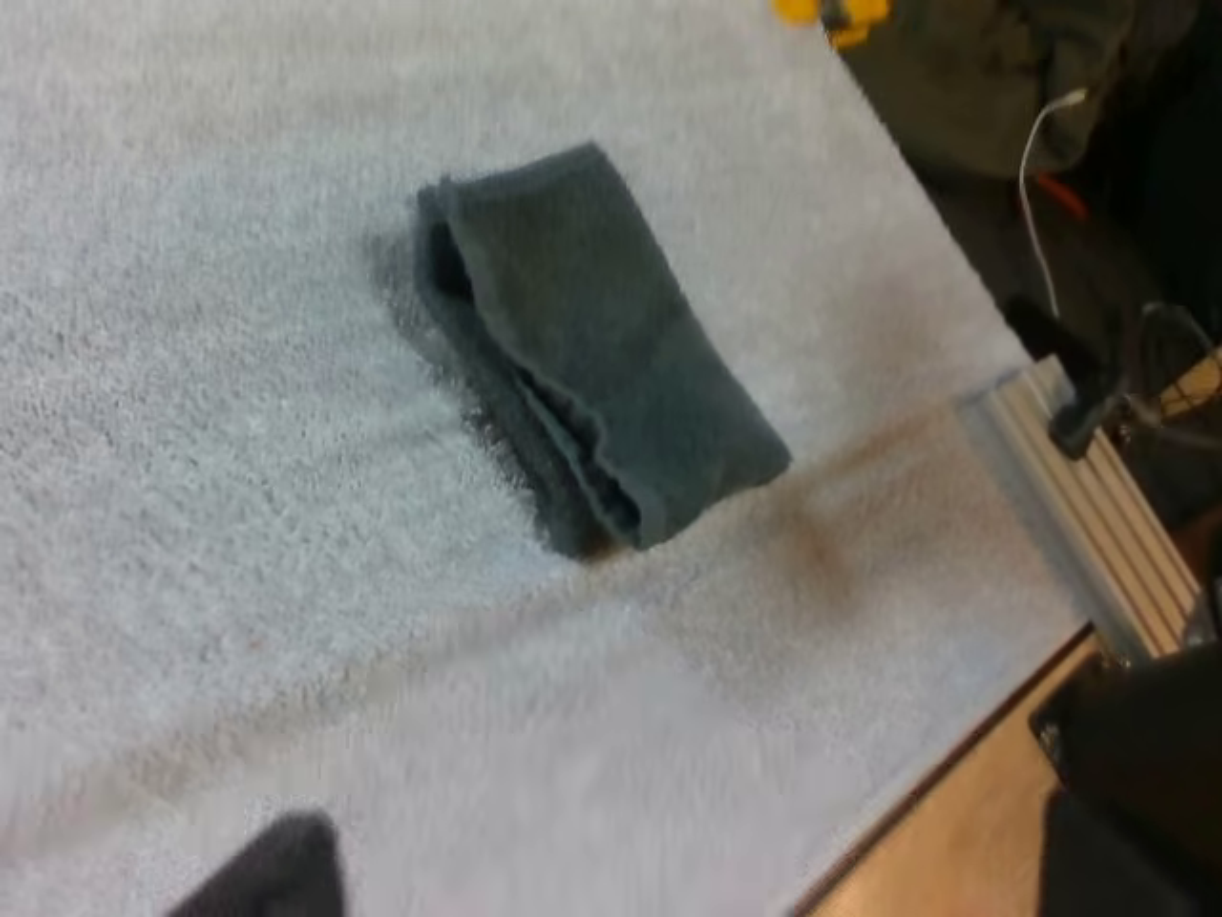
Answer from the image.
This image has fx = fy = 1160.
<question>What's the biggest dimension of the towel at column 545, row 277? Roughly is fine. Don't use digits.</question>
<answer>One hundred forty-six millimetres</answer>
<question>What depth does the camera see the towel at column 545, row 277 at? Roughly is fine. Don't use digits.</question>
<answer>Four hundred twenty-five millimetres</answer>
